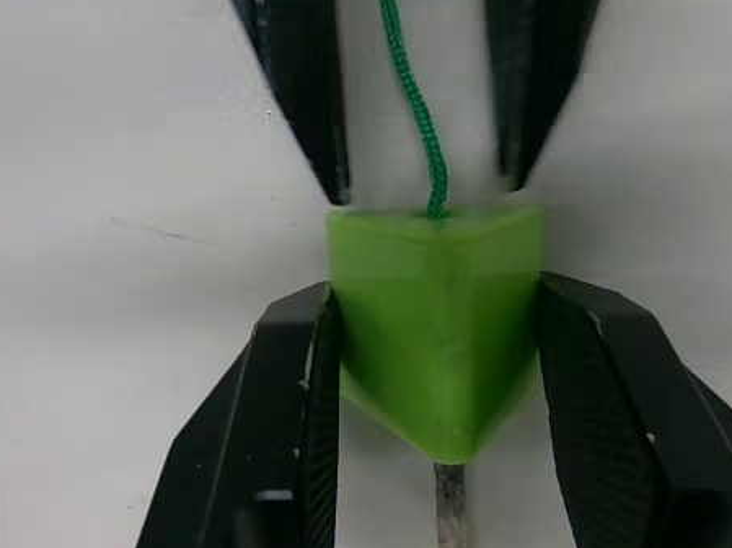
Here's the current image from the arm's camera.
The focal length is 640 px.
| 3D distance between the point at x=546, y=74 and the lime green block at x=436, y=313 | 37 mm |
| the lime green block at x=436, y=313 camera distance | 79 mm |
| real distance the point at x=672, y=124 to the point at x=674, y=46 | 12 mm |
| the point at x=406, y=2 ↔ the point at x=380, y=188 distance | 29 mm |
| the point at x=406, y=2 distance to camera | 96 mm |
